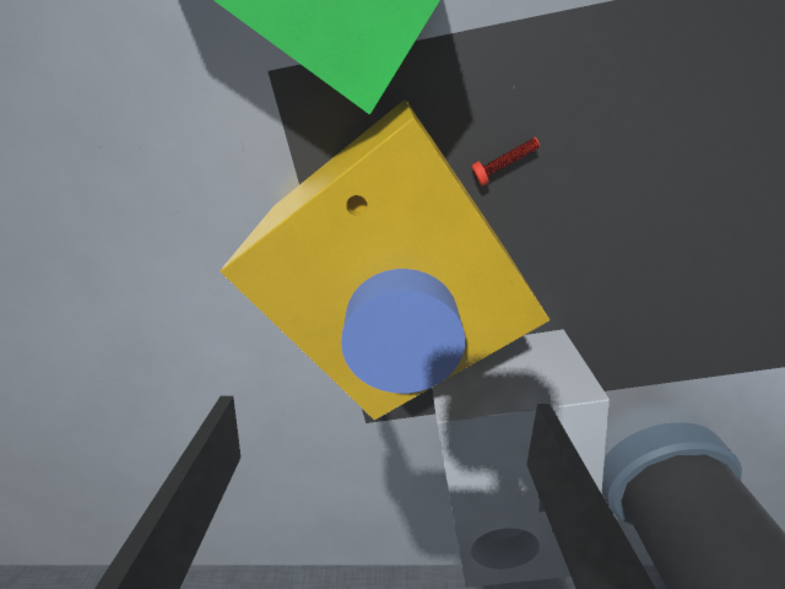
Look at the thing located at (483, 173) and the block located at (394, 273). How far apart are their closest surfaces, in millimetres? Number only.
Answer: 7
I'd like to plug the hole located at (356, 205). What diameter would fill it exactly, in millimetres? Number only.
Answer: 7
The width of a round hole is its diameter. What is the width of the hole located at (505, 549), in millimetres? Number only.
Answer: 41
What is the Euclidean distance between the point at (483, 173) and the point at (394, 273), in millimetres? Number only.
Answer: 85
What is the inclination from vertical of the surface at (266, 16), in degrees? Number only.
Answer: 90
